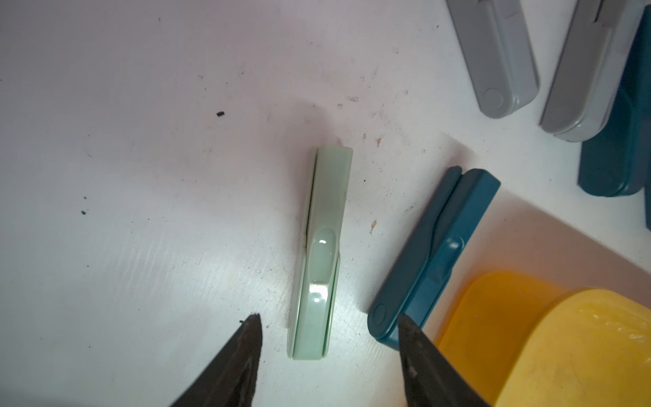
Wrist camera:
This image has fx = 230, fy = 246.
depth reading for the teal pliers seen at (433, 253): 0.164m.
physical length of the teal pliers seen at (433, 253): 0.138m.
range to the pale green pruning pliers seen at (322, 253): 0.153m.
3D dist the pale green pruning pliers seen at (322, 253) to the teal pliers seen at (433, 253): 0.080m.
